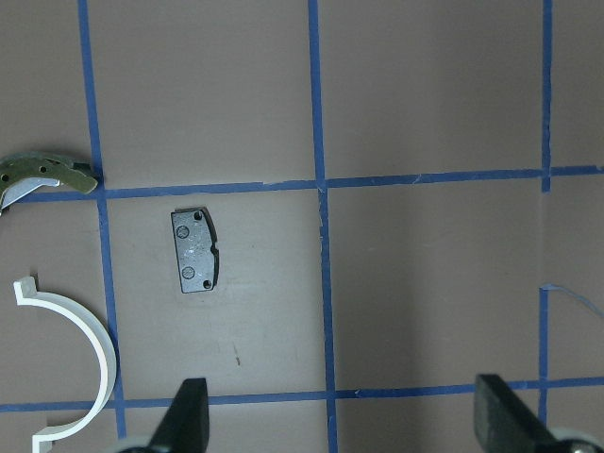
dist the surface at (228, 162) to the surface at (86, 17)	21cm
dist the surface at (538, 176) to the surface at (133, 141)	44cm
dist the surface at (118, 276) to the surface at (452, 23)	45cm
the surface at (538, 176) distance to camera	47cm
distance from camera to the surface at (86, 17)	46cm
